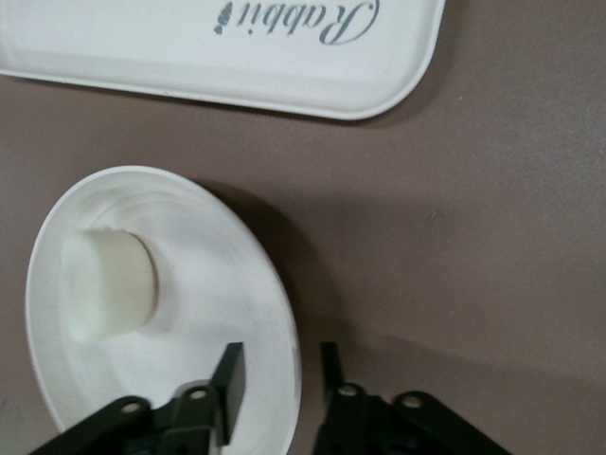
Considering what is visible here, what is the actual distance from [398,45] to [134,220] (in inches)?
6.57

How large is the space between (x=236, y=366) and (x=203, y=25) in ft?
0.555

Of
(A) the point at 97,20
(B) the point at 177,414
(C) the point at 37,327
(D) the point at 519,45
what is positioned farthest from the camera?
(C) the point at 37,327

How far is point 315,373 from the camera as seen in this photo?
7.61 inches

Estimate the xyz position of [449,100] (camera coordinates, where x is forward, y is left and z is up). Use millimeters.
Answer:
(159, -63, 56)

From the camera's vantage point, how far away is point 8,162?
0.261 meters

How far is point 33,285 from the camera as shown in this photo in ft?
0.749

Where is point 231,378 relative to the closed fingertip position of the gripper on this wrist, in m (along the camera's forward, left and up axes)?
(-0.030, 0.016, 0.005)

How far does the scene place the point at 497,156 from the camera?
155 mm

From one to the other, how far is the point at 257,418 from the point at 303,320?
0.195 ft

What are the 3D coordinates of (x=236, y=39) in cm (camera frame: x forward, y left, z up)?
(18.6, 3.5, 9.7)

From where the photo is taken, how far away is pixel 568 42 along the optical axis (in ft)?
0.466

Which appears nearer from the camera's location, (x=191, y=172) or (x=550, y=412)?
(x=550, y=412)

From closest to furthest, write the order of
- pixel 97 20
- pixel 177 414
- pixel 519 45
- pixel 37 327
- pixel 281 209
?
pixel 177 414 → pixel 519 45 → pixel 281 209 → pixel 97 20 → pixel 37 327

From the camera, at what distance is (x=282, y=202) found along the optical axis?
190 mm

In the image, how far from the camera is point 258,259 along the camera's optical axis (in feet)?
0.601

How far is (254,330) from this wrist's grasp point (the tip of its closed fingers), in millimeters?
35

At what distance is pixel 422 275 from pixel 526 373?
0.061m

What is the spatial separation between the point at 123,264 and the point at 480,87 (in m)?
0.201

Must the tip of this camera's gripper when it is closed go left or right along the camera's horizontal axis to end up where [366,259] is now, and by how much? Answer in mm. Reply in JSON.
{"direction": "right", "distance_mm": 41}

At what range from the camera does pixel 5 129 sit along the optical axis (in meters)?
0.259

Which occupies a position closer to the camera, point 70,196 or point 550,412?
point 550,412

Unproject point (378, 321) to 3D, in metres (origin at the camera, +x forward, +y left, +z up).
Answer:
(0.180, -0.036, -0.046)

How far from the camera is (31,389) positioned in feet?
0.924

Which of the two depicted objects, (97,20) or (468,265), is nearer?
(468,265)

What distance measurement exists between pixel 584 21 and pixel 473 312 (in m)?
0.124

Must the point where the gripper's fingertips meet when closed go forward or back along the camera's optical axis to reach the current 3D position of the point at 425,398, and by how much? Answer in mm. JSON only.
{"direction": "back", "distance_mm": 55}
